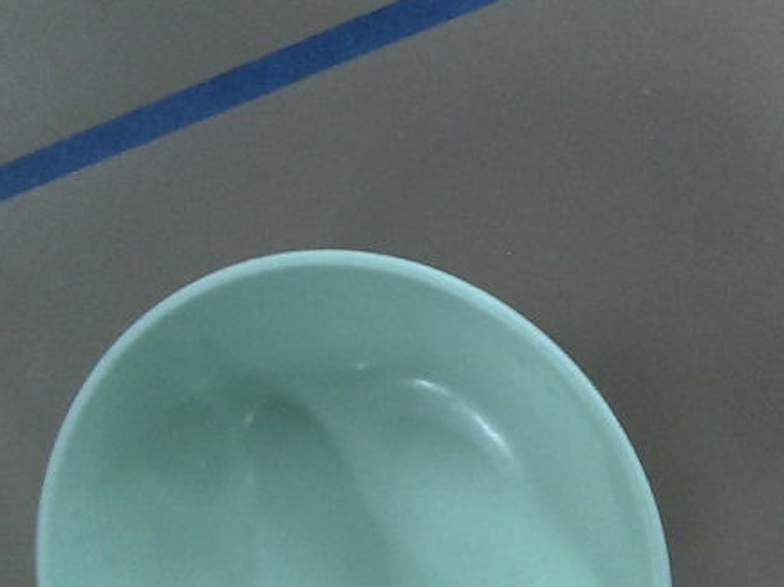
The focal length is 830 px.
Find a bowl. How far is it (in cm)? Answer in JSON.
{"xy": [353, 540], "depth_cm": 21.1}
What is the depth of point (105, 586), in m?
0.192
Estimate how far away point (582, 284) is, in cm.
21.0
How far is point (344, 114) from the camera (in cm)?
22.1
